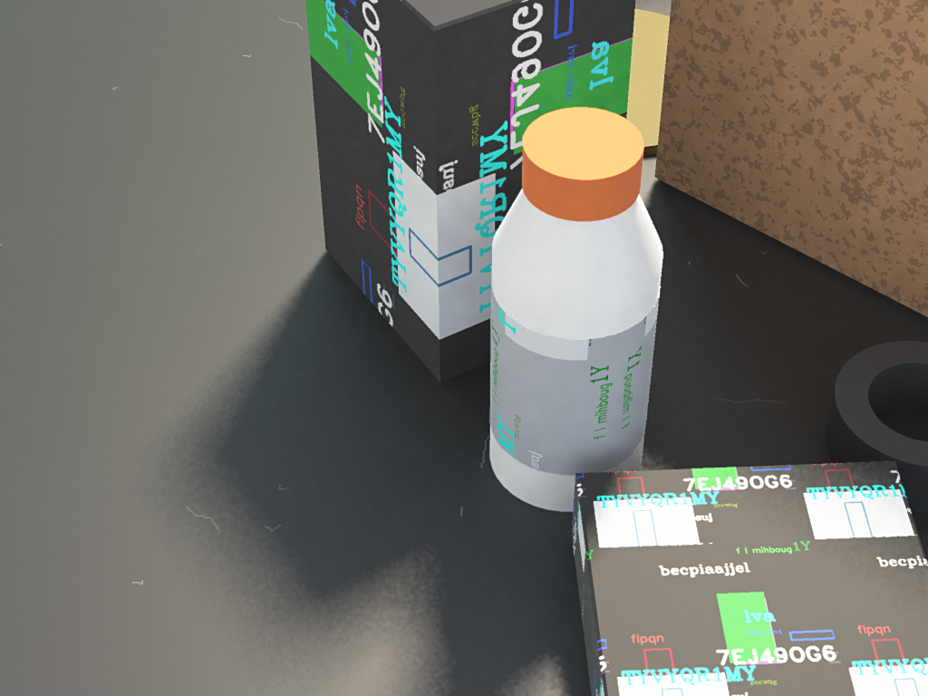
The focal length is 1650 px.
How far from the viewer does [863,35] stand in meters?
0.488

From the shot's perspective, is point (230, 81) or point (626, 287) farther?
point (230, 81)

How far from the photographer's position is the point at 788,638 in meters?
0.406

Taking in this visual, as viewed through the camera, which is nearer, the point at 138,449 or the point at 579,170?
the point at 579,170

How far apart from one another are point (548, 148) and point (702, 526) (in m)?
0.107

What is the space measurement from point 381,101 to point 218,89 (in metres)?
0.174

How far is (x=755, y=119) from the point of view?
53.4 cm

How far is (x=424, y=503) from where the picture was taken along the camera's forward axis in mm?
474

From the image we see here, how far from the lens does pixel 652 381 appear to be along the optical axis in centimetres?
51.0

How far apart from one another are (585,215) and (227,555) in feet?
0.467

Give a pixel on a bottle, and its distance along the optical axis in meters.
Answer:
[573,309], 0.418 meters

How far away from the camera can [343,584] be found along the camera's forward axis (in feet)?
1.486

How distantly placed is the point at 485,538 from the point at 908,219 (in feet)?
0.552

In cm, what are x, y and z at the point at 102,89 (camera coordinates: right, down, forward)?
(-13.6, -9.8, 62.4)

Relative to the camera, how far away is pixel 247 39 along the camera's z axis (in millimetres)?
649

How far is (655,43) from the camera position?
63.8 centimetres

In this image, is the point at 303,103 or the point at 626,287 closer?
the point at 626,287

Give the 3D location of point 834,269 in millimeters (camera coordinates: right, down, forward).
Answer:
(122, -26, 547)
